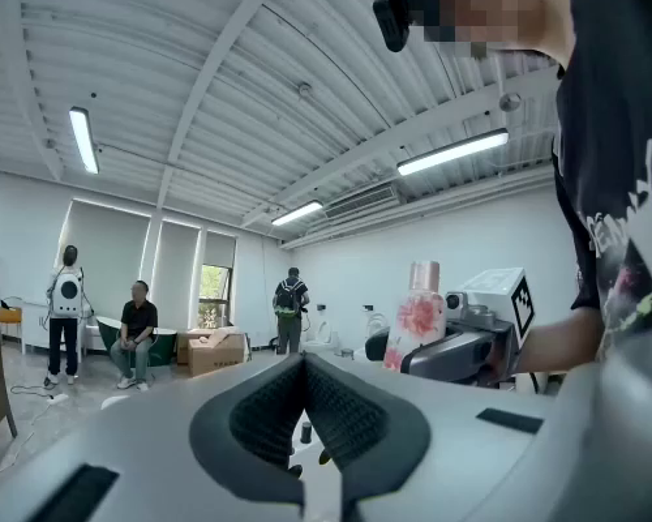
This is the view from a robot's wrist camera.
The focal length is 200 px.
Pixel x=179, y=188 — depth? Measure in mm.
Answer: 2886
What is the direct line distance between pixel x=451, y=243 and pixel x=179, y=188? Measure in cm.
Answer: 492.4
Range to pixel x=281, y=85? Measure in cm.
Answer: 141.9
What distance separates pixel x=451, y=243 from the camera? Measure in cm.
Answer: 310.7
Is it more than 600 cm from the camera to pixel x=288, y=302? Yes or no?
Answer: No.
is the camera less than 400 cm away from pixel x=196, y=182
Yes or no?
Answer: Yes.
